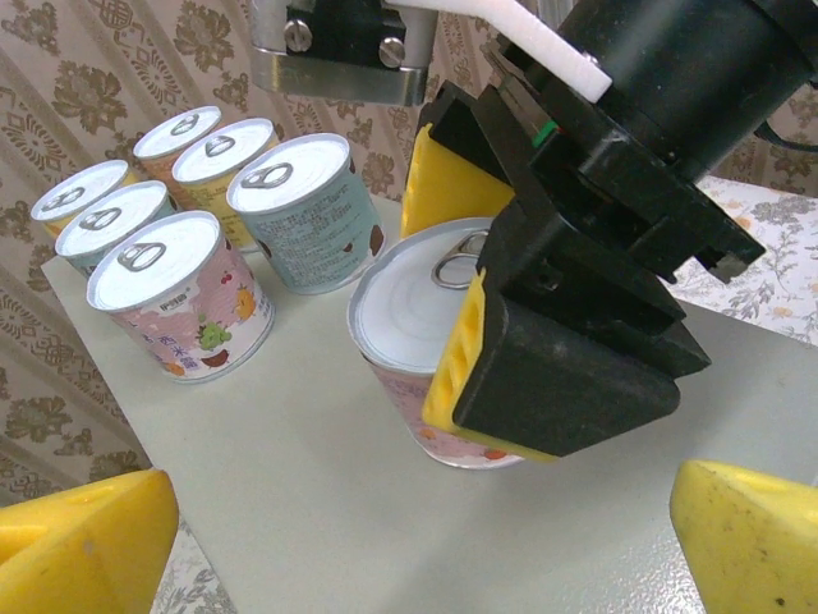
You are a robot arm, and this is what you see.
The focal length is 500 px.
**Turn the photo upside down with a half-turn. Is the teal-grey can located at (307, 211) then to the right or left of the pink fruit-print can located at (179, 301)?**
left

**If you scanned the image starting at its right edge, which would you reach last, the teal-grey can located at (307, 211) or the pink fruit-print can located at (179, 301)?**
the pink fruit-print can

